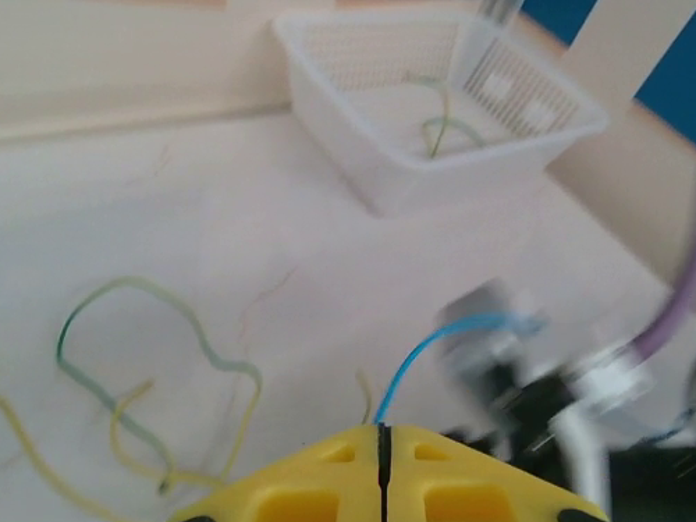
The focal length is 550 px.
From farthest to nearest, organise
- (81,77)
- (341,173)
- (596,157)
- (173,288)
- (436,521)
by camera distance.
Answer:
(596,157) > (341,173) > (81,77) > (173,288) > (436,521)

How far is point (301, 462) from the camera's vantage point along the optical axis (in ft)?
0.256

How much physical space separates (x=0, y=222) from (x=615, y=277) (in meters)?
0.607

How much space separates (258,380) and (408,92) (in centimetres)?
47.5

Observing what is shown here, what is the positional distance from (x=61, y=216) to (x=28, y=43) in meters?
0.151

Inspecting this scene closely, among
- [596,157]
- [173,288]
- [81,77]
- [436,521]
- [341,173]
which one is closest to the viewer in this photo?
[436,521]

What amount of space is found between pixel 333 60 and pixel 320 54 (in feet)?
0.070

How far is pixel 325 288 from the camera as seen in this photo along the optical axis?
1.600 ft

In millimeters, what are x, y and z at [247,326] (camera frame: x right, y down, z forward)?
(-80, 52, 442)

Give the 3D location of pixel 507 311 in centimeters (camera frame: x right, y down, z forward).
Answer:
(5.2, 1.6, 17.8)

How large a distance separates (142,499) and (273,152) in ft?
1.205

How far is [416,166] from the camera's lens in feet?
1.540

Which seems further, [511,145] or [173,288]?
[511,145]

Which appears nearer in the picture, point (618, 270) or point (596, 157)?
point (618, 270)

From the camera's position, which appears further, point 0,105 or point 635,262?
point 635,262

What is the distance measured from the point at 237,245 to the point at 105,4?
23.9cm

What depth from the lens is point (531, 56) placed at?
2.297 ft

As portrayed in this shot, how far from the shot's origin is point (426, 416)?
1.406ft

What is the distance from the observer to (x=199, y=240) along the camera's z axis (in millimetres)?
487

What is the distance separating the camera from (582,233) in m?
0.649

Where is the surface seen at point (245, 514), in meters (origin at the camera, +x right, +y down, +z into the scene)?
(-0.012, 0.030, 0.066)

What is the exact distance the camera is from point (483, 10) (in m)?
0.747

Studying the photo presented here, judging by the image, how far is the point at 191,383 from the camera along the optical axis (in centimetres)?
39.8
